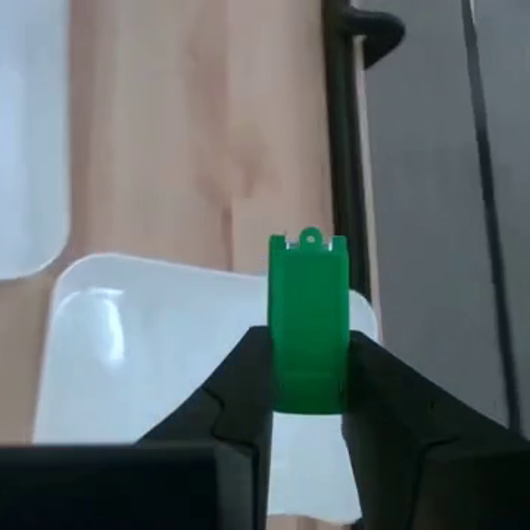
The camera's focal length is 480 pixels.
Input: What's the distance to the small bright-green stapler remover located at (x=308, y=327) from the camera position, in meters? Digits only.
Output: 0.099
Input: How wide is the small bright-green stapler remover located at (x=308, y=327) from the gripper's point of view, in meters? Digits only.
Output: 0.017
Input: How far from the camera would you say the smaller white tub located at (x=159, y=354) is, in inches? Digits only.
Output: 9.9
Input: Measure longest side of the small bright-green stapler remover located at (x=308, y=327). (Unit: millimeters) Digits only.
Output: 39
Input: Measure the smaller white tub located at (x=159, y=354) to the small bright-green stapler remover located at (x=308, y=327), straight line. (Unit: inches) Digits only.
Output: 6.7
